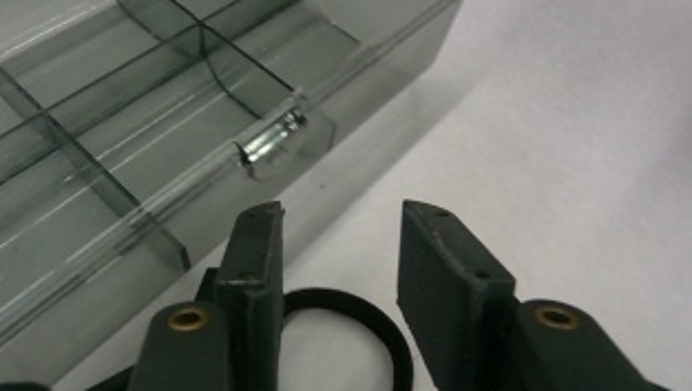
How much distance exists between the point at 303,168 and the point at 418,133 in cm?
5.4

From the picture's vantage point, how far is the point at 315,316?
0.457 feet

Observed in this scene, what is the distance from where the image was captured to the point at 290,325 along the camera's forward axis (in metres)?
0.14

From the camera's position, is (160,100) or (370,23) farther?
(370,23)

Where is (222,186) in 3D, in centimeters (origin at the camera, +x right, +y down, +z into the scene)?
(-2.9, -0.2, 11.2)

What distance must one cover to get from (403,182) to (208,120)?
0.238 feet

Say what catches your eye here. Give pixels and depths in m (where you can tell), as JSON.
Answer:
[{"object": "black rubber ring", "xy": [341, 372]}, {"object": "box", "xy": [56, 142], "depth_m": 0.143}]

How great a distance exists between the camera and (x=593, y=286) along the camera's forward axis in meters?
0.16

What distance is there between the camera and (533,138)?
0.629 feet

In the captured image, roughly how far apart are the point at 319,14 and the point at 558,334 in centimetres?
17.5

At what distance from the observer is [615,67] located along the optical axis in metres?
0.22

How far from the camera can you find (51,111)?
0.463ft

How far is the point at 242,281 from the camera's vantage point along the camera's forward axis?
0.234ft

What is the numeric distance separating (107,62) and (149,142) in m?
0.04

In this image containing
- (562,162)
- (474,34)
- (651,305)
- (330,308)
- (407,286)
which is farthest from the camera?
(474,34)

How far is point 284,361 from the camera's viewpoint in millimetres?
131

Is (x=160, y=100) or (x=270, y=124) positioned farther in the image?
(x=160, y=100)

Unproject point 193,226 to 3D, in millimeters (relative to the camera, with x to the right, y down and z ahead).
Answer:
(-38, 8, 115)
